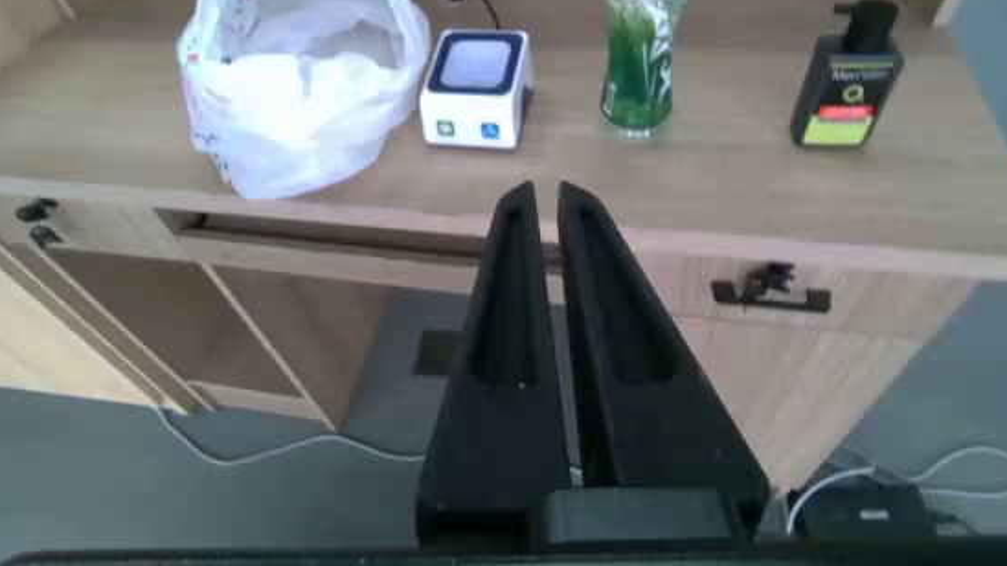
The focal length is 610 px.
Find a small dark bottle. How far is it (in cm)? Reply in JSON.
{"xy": [857, 61], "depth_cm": 51.5}
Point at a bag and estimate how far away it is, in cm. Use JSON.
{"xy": [305, 35], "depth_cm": 75.8}
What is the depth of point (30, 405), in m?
1.35
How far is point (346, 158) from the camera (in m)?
0.59
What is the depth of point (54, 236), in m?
0.73
